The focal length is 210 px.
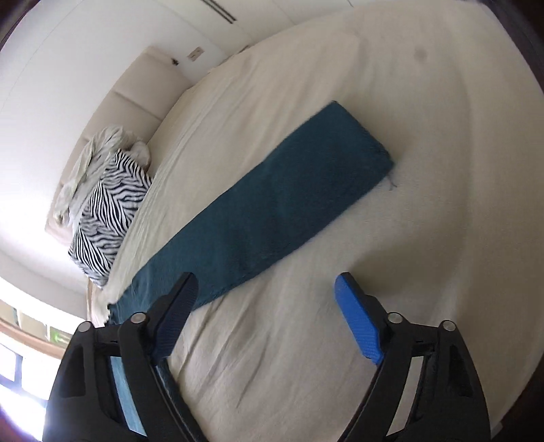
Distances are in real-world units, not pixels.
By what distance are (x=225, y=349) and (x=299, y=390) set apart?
0.269ft

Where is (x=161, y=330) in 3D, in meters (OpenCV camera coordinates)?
(-0.043, 0.046, 0.068)

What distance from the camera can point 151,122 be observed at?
4.135 ft

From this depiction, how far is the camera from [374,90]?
177 mm

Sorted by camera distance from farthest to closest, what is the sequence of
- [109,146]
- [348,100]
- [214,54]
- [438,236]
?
[214,54] > [109,146] > [348,100] > [438,236]

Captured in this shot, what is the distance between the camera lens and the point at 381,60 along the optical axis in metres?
0.186

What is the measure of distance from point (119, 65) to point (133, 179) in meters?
1.338

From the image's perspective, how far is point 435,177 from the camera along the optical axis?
11.0cm

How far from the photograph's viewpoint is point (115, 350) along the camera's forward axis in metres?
0.055

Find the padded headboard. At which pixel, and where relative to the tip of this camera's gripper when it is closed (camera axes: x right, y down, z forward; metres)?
[135, 95], offset (-0.980, -0.948, 1.021)

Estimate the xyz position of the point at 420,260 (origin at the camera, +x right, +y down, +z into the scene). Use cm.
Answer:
(9.3, 2.6, 9.9)

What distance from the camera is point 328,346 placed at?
0.112 meters

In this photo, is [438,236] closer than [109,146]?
Yes

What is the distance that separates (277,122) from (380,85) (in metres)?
0.135

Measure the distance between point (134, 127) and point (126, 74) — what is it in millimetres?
484

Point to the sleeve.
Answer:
(272,203)

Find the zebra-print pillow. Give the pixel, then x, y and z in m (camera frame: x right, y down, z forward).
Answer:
(108, 214), at (-0.510, -0.009, 0.540)

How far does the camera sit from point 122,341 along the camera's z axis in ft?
0.176

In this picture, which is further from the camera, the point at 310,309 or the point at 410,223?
the point at 310,309

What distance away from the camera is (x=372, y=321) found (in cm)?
7.0
